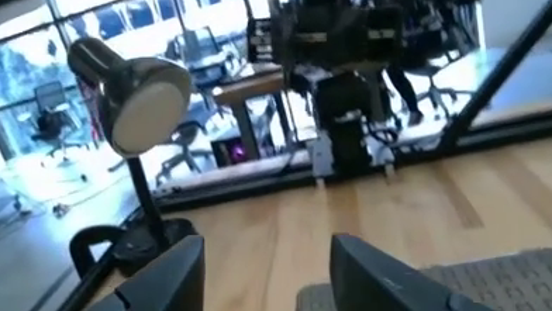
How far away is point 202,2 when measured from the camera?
13.057 feet

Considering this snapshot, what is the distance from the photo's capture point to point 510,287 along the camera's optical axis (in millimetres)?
329

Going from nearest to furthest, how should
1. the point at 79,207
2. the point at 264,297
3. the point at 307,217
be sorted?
1. the point at 264,297
2. the point at 307,217
3. the point at 79,207

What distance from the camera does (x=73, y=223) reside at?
3.36 metres

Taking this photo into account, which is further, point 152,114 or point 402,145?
point 402,145

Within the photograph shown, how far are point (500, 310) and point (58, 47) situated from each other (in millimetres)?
4598

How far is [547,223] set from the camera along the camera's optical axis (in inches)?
19.54

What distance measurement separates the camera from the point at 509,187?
23.26 inches

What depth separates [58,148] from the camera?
438.7 cm

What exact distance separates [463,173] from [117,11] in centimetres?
403.1

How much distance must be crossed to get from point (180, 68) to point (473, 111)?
469 mm

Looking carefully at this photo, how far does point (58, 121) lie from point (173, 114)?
4.29 m

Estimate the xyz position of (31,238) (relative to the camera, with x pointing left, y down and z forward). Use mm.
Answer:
(1872, 634, 3283)

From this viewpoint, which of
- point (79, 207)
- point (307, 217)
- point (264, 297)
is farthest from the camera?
point (79, 207)

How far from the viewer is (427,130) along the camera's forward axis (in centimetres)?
80.0

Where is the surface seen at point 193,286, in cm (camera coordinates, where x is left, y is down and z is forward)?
(1.6, 2.5, 8.6)

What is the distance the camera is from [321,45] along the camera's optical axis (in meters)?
0.56

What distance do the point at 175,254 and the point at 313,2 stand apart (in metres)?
0.53

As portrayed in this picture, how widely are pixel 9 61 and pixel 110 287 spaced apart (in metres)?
4.43

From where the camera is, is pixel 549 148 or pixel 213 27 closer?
pixel 549 148

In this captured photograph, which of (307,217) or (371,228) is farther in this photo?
(307,217)

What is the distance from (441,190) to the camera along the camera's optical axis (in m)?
0.63

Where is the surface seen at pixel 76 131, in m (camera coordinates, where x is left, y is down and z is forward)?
(1.985, -0.240, 4.367)
